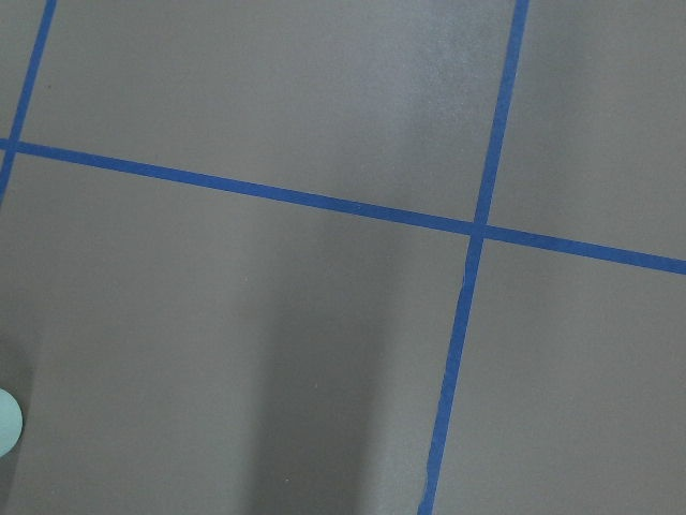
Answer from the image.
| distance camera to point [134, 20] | 43 centimetres. |
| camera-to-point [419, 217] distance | 39 centimetres. |
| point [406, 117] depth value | 40 centimetres. |
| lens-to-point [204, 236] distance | 41 centimetres. |
